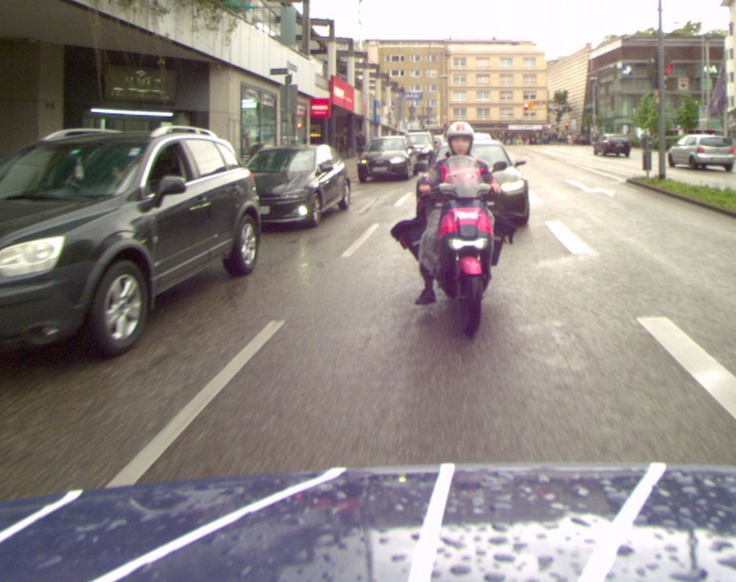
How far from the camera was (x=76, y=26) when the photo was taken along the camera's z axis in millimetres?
13851

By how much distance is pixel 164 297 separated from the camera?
18.5ft

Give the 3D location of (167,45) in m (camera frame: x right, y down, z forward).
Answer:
(-4.84, -5.95, 14.89)

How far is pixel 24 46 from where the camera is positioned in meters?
16.1

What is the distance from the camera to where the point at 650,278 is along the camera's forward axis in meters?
6.78

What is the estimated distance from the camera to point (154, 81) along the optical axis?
17997mm

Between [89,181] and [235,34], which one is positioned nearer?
[89,181]

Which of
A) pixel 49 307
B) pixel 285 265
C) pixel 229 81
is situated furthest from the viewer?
pixel 229 81

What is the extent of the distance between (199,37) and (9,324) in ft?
47.5

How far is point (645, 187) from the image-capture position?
15.5 metres

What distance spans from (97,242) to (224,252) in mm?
2244

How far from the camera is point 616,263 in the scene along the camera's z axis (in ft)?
25.0

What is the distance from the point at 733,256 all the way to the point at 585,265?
191cm

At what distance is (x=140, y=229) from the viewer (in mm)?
5352

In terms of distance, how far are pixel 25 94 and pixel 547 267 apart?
1482 cm

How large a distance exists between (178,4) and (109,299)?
13.3m

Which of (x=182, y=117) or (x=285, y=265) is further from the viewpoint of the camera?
(x=182, y=117)

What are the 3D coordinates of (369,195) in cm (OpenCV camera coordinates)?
(10, -273, 1753)

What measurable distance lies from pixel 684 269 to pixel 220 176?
553 centimetres

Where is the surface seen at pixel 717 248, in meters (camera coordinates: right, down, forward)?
(4.87, -0.56, 8.19)

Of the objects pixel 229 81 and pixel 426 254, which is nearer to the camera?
pixel 426 254

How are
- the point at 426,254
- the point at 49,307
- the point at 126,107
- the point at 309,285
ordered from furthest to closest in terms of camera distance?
the point at 126,107
the point at 309,285
the point at 426,254
the point at 49,307

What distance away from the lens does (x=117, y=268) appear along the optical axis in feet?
16.3
